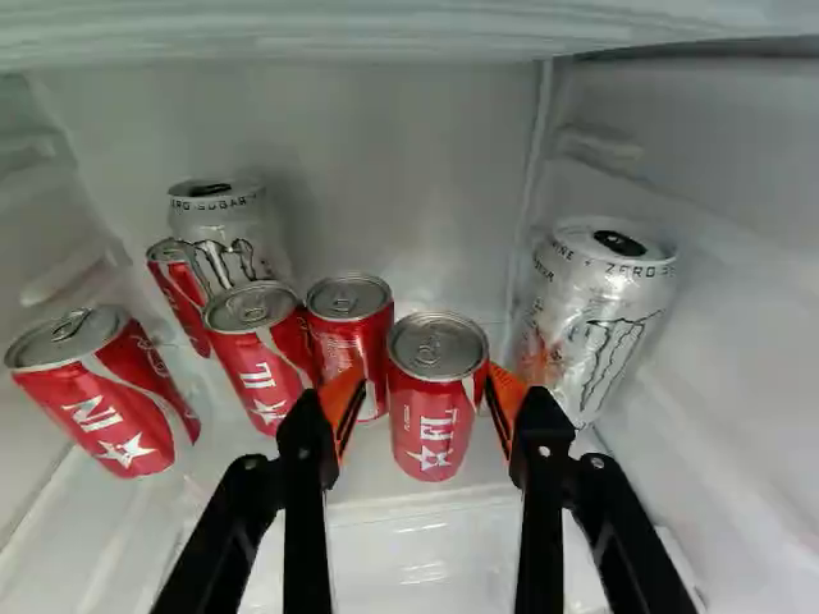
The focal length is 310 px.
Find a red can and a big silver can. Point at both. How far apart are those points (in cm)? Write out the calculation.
Red can: at (90, 365), depth ≈ 15.2 cm
Big silver can: at (604, 275), depth ≈ 13.2 cm
Offset across the image ≈ 25.3 cm
Depth offset = 15.2 − 13.2 = 2.0 cm
Total distance = √(offset across the image² + depth offset²) = √(25.3² + 2.0²) = 25.4 cm
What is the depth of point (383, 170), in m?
0.268
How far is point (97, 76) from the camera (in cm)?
20.2
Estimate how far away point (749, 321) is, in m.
0.128
